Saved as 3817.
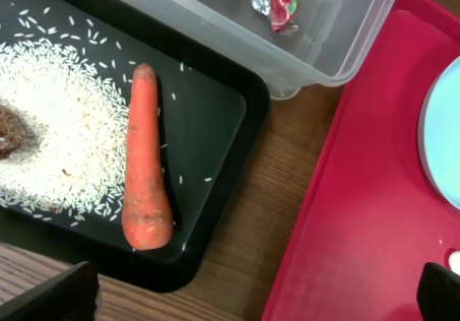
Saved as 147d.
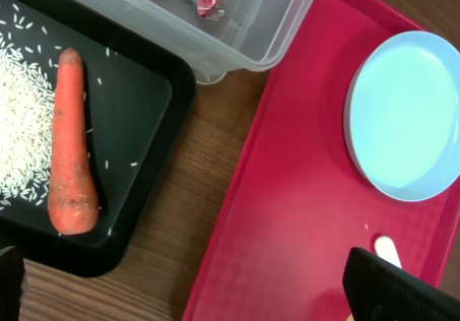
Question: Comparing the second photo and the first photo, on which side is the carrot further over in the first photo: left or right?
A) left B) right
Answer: B

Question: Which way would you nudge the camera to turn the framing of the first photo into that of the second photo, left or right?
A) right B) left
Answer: A

